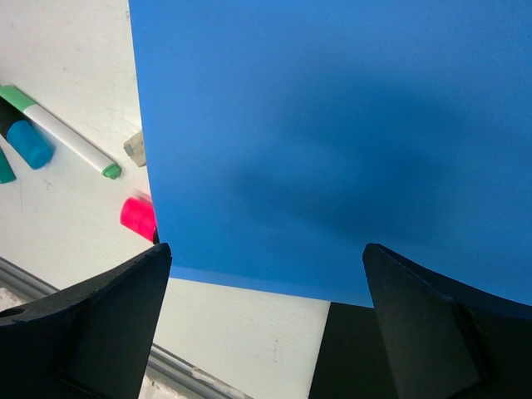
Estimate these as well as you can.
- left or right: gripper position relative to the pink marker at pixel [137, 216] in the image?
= right
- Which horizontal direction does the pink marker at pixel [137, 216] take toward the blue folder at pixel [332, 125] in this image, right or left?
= right
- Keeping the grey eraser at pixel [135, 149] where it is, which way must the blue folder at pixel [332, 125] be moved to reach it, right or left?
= left
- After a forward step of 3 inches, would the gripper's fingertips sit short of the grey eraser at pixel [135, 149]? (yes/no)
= yes
